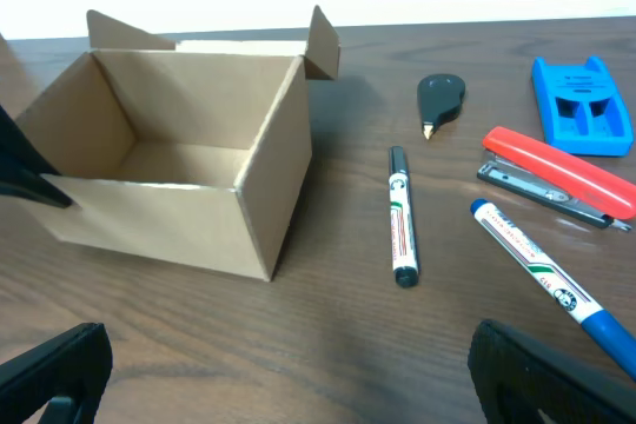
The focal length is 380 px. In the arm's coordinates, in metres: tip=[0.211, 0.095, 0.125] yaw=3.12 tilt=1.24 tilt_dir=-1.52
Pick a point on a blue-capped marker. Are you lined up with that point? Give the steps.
Blue-capped marker: pixel (634, 358)
Going straight down, the gripper lands: below the image
Error right in the image ≈ 0.151 m
Error up in the image ≈ 0.042 m
Image right, in the arm's axes = (cos(yaw), sin(yaw)) = (cos(3.12), sin(3.12)) = (-1.000, 0.022)
Image up, in the arm's axes = (-sin(yaw), cos(yaw)) = (-0.022, -1.000)
Move = error right * image right + error up * image up = 0.151 * (-1.000, 0.022) + 0.042 * (-0.022, -1.000) = (-0.152, -0.039) m
New position = tip + move = (0.211, 0.095) + (-0.152, -0.039) = (0.059, 0.056) m
Distance to move = sqrt((-0.152)^2 + (-0.039)^2) = 0.157 m
Lined up (within 0.02 m)? 0.157 >= 0.02, so no
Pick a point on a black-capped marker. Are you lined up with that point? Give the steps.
Black-capped marker: pixel (405, 265)
Going straight down, the gripper lands: below the image
Error right in the image ≈ 0.055 m
Error up in the image ≈ 0.110 m
Image right, in the arm's axes = (cos(yaw), sin(yaw)) = (cos(3.12), sin(3.12)) = (-1.000, 0.022)
Image up, in the arm's axes = (-sin(yaw), cos(yaw)) = (-0.022, -1.000)
Move = error right * image right + error up * image up = 0.055 * (-1.000, 0.022) + 0.110 * (-0.022, -1.000) = (-0.057, -0.109) m
New position = tip + move = (0.211, 0.095) + (-0.057, -0.109) = (0.154, -0.014) m
Distance to move = sqrt((-0.057)^2 + (-0.109)^2) = 0.123 m
Lined up (within 0.02 m)? 0.123 >= 0.02, so no
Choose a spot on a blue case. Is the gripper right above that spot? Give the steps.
Blue case: pixel (581, 105)
Going straight down, the gripper lands: below the image
Error right in the image ≈ 0.226 m
Error up in the image ≈ 0.245 m
Image right, in the arm's axes = (cos(yaw), sin(yaw)) = (cos(3.12), sin(3.12)) = (-1.000, 0.022)
Image up, in the arm's axes = (-sin(yaw), cos(yaw)) = (-0.022, -1.000)
Move = error right * image right + error up * image up = 0.226 * (-1.000, 0.022) + 0.245 * (-0.022, -1.000) = (-0.231, -0.240) m
New position = tip + move = (0.211, 0.095) + (-0.231, -0.240) = (-0.020, -0.145) m
Distance to move = sqrt((-0.231)^2 + (-0.240)^2) = 0.333 m
Lined up (within 0.02 m)? 0.333 >= 0.02, so no
